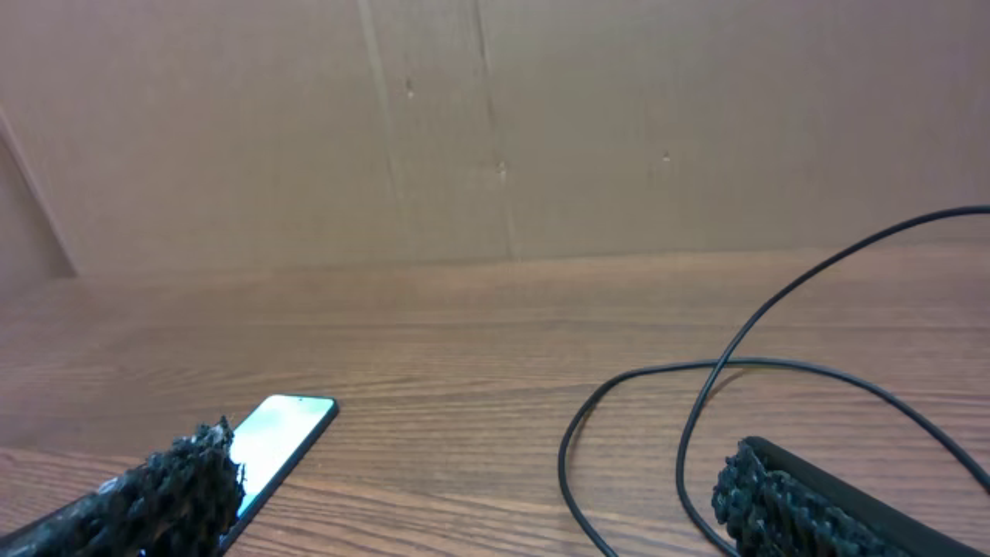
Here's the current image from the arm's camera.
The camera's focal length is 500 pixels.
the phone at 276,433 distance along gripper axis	9.3 inches
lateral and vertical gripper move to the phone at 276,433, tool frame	6.8 inches left and 8.2 inches down
